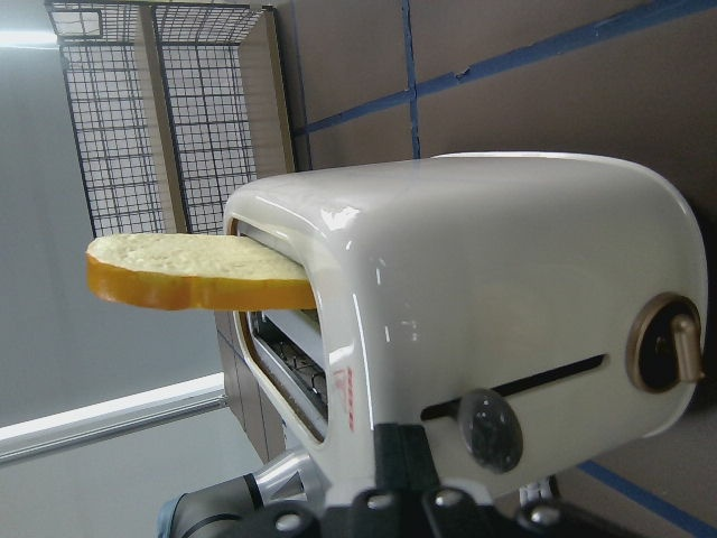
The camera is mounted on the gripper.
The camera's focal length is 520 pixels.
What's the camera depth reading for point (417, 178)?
20.7 centimeters
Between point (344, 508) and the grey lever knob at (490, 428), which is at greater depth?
the grey lever knob at (490, 428)
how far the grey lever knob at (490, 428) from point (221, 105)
78.0 centimeters
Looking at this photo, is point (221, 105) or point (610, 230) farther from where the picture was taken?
point (221, 105)
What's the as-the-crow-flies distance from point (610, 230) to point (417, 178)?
7.5 centimeters
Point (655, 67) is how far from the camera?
22.8 centimeters
